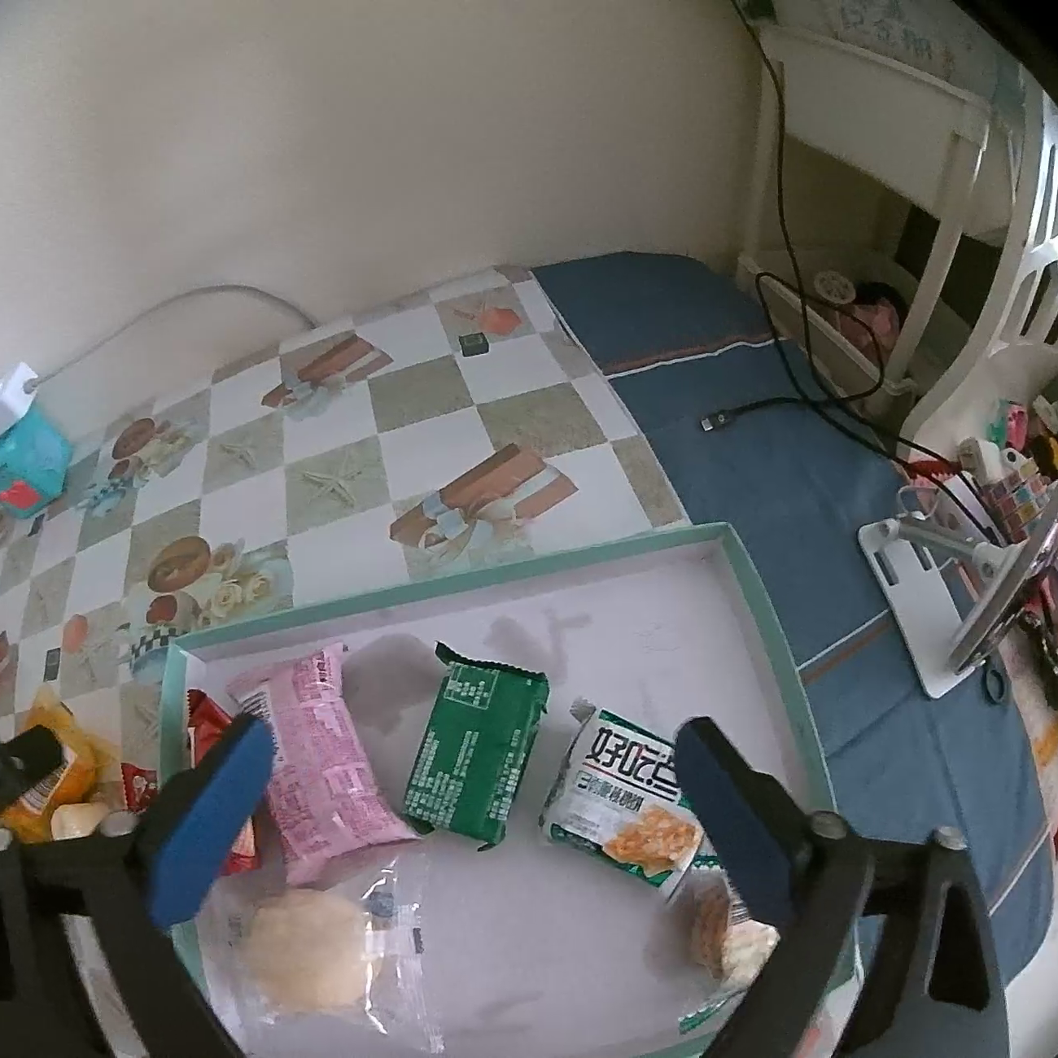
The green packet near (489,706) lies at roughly 20 centimeters from the camera.
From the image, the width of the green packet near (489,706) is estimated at 4 centimeters.
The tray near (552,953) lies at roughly 17 centimeters from the camera.
